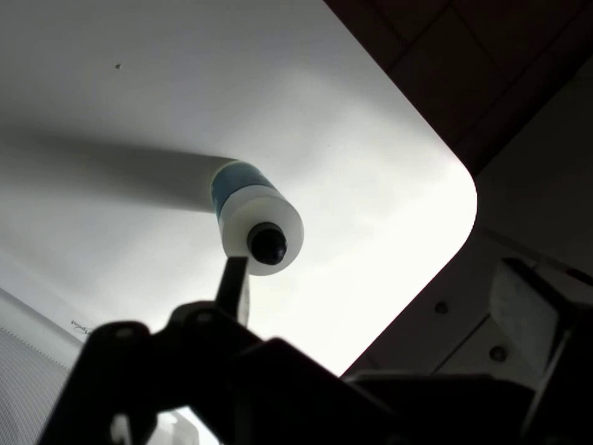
[request] By how much does the camera's distance to the spot at (467, 275) exceed its distance to the spot at (414, 199)?
[reply] Approx. 51.7 centimeters
[request] How far would I have to move to get from the spot at (375, 226) to the spot at (467, 275) in a straight line?
[reply] Approx. 61.3 centimeters
[request] camera distance: the spot at (375, 226) less than the spot at (93, 19)? Write 1 for yes and 0 for no.
[reply] 0
[request] Estimate the true distance between the spot at (393, 203) and the spot at (587, 133).
[reply] Approx. 84.6 centimeters
